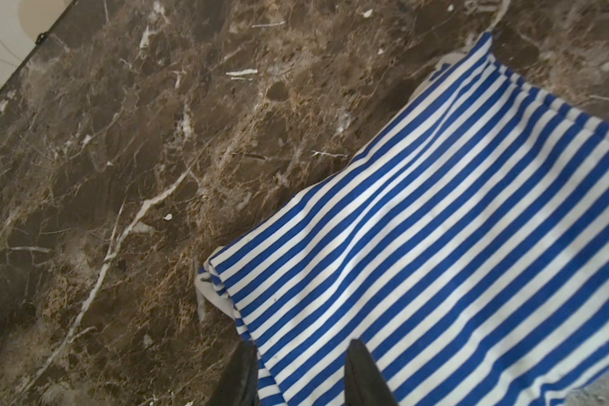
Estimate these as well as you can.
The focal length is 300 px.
To grasp the cloth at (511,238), the jaws have to slide right.
For the fingertips to be even with the cloth, the arm must advance 6 cm.
